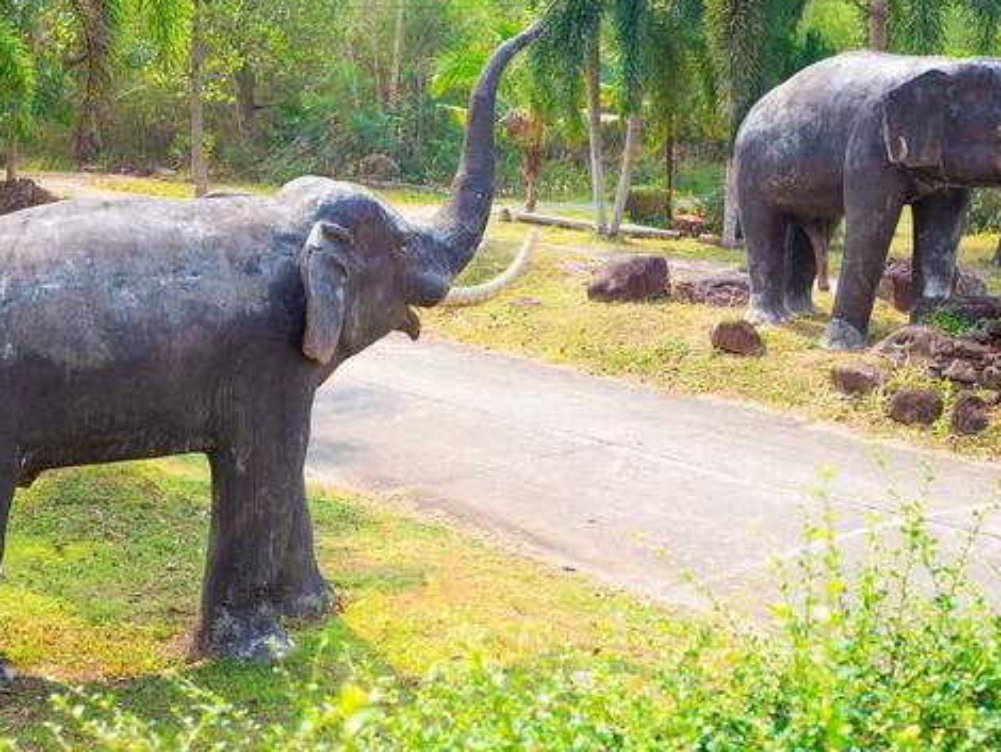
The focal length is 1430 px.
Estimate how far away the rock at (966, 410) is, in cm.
1097.7
